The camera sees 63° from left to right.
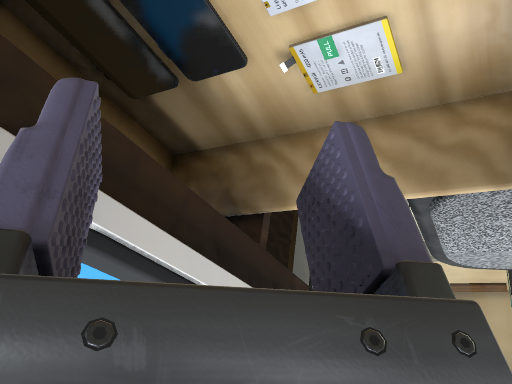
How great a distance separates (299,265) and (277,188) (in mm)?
1099

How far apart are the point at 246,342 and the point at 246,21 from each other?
0.345 m

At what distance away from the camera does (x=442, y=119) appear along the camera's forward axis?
0.406 m

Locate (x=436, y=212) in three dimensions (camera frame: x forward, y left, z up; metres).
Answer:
(0.733, -0.320, -0.036)

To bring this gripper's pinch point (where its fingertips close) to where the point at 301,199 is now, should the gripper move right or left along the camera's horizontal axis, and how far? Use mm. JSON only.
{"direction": "right", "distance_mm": 29}

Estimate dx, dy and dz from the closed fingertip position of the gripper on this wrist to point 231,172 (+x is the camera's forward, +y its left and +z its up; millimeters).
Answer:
(380, 17, 11)

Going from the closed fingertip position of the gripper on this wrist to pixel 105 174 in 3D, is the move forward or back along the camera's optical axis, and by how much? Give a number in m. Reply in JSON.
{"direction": "forward", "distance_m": 0.123}

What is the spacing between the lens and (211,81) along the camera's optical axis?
43.5 centimetres

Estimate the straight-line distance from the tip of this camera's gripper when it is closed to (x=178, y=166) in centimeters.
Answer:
44.4

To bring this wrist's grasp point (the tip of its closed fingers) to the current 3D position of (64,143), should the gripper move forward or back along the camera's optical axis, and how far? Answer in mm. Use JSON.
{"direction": "back", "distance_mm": 39}

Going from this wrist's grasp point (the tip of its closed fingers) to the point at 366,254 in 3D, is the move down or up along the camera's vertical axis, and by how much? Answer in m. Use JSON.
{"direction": "down", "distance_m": 0.028}

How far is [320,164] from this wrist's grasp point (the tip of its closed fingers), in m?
0.034

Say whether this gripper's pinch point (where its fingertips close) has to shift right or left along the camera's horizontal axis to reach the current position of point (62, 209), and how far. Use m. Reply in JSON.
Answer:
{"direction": "left", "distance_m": 0.025}

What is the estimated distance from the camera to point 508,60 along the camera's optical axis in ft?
1.174

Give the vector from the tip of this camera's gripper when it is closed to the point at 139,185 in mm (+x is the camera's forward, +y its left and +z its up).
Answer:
(147, 64, -9)

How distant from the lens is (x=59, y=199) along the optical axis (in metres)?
0.081

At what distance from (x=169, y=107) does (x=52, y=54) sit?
13.0 cm

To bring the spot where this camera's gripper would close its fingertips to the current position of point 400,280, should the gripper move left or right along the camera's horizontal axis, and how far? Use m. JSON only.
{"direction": "right", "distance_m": 0.044}

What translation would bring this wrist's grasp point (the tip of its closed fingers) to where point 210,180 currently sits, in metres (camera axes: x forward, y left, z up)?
(0.391, 0.044, 0.001)

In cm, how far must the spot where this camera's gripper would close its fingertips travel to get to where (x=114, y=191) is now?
14.8
